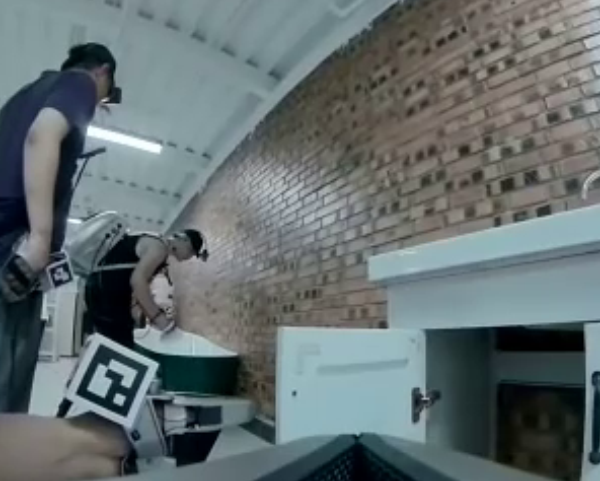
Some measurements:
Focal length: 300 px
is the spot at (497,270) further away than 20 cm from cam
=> Yes.
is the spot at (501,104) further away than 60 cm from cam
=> Yes.
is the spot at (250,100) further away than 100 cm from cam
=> Yes.
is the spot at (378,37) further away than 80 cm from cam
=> Yes.
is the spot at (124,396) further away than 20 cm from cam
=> Yes.
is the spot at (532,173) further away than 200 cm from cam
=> No.
